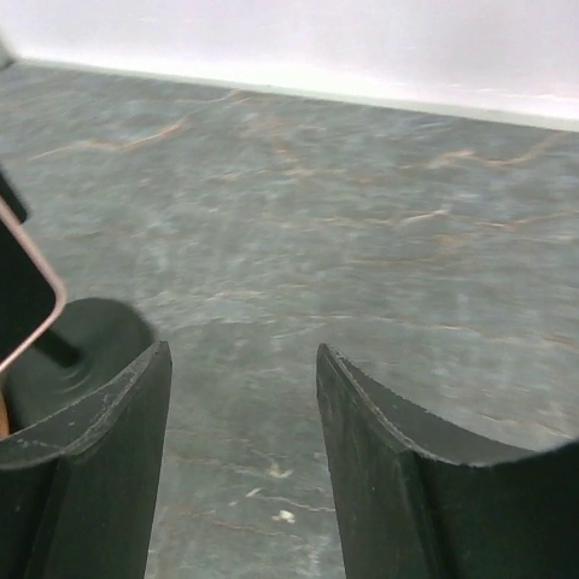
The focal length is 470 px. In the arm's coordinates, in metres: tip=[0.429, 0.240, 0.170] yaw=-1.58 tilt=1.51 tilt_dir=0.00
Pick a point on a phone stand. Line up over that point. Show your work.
Phone stand: pixel (92, 344)
Going straight down, the gripper lands at: (301, 484)
Offset right in the image ≈ -0.145 m
Offset up in the image ≈ 0.104 m
Image right, in the arm's axes = (cos(yaw), sin(yaw)) = (cos(-1.58), sin(-1.58)) = (-0.009, -1.000)
Image up, in the arm's axes = (-sin(yaw), cos(yaw)) = (1.000, -0.009)
Move = offset right × image right + offset up × image up = -0.145 × (-0.009, -1.000) + 0.104 × (1.000, -0.009) = (0.105, 0.144) m
Target = tip + move = (0.429, 0.240) + (0.105, 0.144) = (0.534, 0.384) m
Distance to move = √(0.105² + 0.144²) = 0.178 m
Lined up before moving (within 0.02 m)? 0.178 ≥ 0.02, so no
